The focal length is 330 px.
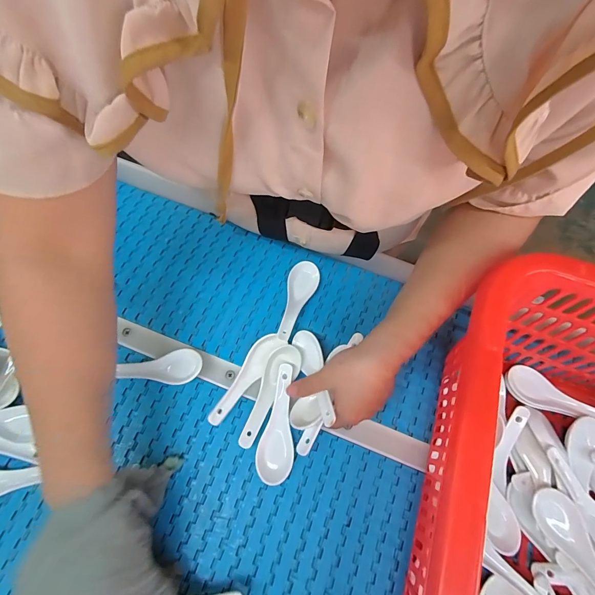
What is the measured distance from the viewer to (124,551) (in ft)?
0.881

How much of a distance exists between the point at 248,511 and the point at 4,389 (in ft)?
1.004

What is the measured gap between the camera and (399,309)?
0.336 meters

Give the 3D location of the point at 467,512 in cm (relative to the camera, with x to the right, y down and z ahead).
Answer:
(10.8, 13.7, 21.0)

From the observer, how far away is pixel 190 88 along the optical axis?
0.196 meters

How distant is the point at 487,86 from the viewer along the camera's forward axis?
0.539ft

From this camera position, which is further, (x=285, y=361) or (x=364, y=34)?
(x=285, y=361)

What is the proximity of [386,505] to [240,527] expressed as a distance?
0.160 m

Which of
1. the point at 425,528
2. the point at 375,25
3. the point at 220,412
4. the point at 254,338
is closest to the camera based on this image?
the point at 375,25

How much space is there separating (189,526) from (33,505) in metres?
0.169

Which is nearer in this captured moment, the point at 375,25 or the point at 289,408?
the point at 375,25

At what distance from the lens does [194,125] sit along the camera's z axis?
0.721 feet

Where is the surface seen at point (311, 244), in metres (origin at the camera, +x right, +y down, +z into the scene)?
(0.016, -0.062, 0.383)

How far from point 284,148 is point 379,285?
28.0cm

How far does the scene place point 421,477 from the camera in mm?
371

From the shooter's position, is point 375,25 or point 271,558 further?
point 271,558

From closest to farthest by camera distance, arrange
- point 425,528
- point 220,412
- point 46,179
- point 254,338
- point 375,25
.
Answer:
point 375,25 < point 46,179 < point 425,528 < point 220,412 < point 254,338

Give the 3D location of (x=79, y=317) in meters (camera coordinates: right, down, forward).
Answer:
(-0.184, 0.017, 0.277)

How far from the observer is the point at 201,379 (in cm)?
40.6

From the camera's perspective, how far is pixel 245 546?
34.5 centimetres

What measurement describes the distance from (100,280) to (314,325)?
0.249 metres

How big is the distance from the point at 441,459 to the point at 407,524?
0.085 m

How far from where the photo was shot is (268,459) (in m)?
0.366
